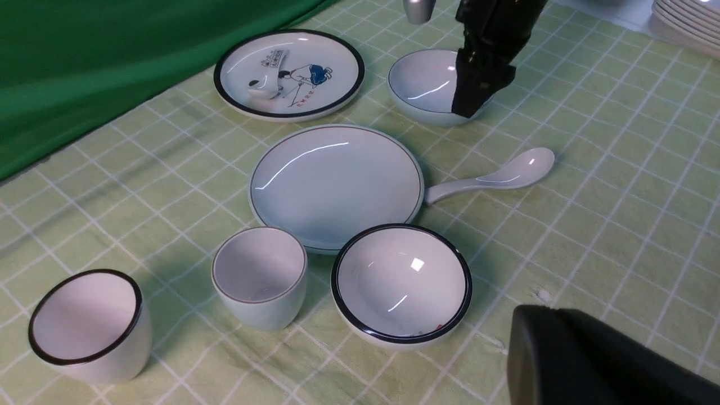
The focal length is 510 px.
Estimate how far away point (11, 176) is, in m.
0.545
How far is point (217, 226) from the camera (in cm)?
50.6
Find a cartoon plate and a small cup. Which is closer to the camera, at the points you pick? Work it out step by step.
Cartoon plate: at (318, 69), depth ≈ 66.9 cm
Small cup: at (261, 257), depth ≈ 43.0 cm
Depths: 43.0 < 66.9
Closer to the camera: small cup
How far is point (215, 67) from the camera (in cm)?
64.2
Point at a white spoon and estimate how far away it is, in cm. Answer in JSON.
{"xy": [526, 169], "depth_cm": 53.2}
